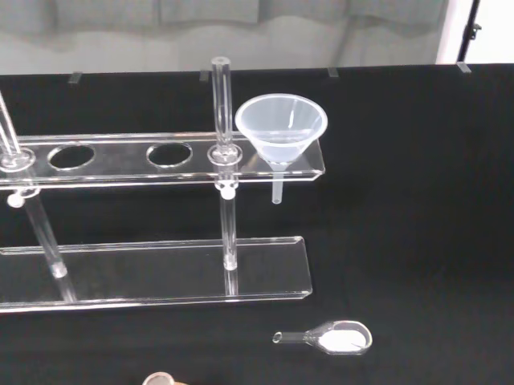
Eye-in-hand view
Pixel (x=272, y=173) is 18.4 centimeters above the table.
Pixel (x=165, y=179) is 18.3 centimeters above the table.
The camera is 48.1 centimeters above the table.
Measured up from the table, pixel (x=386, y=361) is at 0.0 centimeters.
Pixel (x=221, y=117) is 23.1 centimeters above the table.
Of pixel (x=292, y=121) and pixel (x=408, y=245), pixel (x=408, y=245) is lower.
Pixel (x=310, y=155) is 18.7 centimeters above the table.
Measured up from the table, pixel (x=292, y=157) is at 19.7 centimeters.
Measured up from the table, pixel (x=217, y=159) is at 18.6 centimeters.
